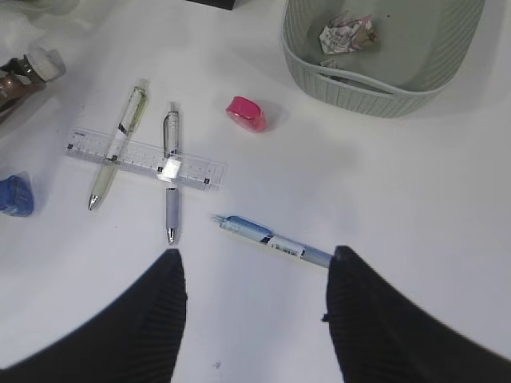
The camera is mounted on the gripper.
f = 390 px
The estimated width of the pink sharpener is 4 centimetres.
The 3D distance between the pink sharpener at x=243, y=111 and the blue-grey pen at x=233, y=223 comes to 11 centimetres.
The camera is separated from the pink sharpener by 38 centimetres.
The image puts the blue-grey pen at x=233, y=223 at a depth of 38 centimetres.
